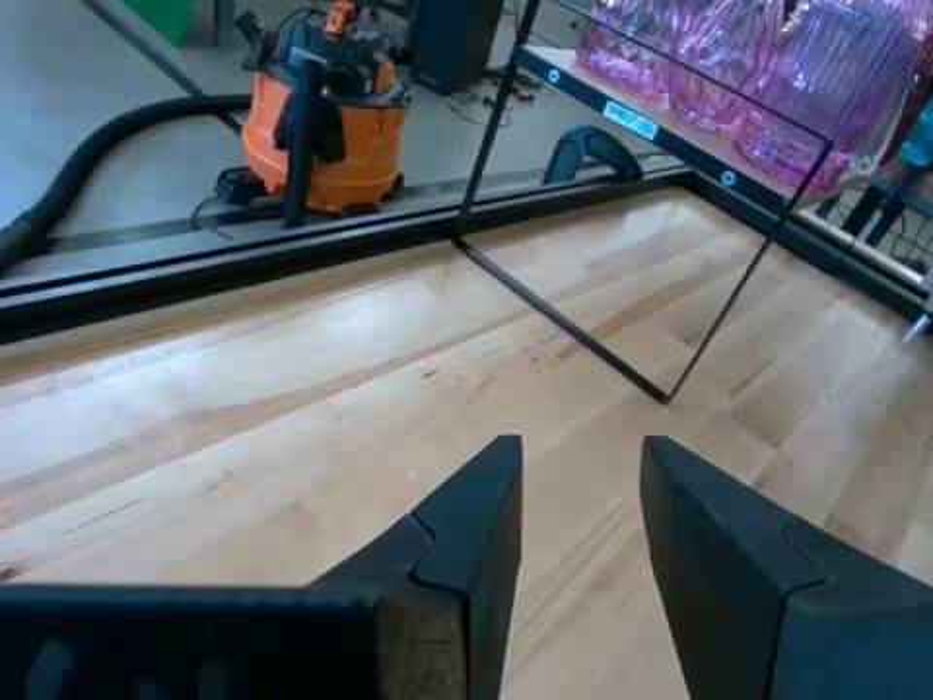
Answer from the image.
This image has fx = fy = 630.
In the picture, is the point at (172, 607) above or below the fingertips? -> below
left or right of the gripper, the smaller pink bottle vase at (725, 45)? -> right
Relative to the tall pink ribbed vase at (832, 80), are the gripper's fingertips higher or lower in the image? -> lower
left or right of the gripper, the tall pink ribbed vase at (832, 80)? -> right
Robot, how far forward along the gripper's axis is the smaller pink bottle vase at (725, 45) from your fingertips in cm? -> about 30 cm
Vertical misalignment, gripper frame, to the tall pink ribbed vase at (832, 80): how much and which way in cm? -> 8 cm up
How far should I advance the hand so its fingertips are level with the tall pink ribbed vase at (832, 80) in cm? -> about 26 cm
